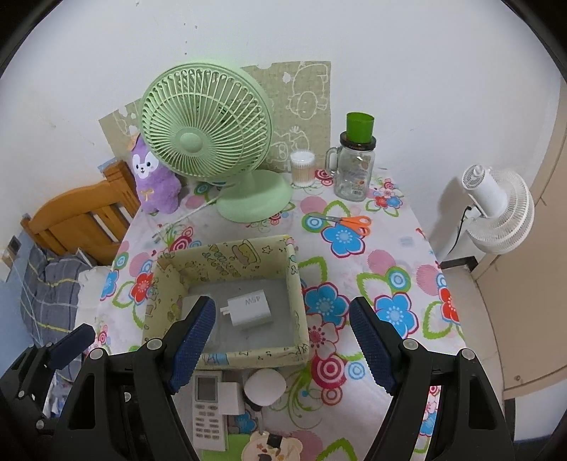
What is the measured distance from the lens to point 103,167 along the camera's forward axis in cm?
47.3

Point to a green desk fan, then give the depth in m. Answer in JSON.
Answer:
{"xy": [209, 135], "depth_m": 0.253}

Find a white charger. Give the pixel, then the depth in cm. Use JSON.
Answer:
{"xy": [252, 307], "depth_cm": 29.1}

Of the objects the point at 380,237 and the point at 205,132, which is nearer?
the point at 205,132

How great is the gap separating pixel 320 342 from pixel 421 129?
1.892 ft

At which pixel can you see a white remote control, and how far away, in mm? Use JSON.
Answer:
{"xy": [209, 408], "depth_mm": 215}

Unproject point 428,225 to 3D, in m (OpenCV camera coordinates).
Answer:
(0.599, -0.070, 0.744)

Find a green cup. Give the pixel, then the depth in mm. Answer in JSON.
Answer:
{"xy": [359, 128], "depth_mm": 330}

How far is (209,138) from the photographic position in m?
0.257

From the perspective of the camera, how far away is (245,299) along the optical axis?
30.1cm

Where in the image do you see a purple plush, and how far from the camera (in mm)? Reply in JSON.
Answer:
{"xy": [154, 174], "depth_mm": 426}

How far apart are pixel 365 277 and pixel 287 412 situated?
24.2cm

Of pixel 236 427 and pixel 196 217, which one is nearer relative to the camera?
pixel 236 427

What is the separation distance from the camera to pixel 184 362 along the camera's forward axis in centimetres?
7.1

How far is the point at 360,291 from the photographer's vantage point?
327mm

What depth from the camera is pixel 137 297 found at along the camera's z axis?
35.5 cm

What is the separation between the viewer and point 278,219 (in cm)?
44.2

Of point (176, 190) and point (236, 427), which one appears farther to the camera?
point (176, 190)

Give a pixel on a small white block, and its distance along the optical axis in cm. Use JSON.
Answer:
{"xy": [232, 397], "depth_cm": 21.6}

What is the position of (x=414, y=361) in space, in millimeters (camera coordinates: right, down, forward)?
(49, 44, 61)

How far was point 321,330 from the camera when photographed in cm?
29.5

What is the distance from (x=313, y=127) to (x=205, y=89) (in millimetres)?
320

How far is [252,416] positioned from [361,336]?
0.239 meters
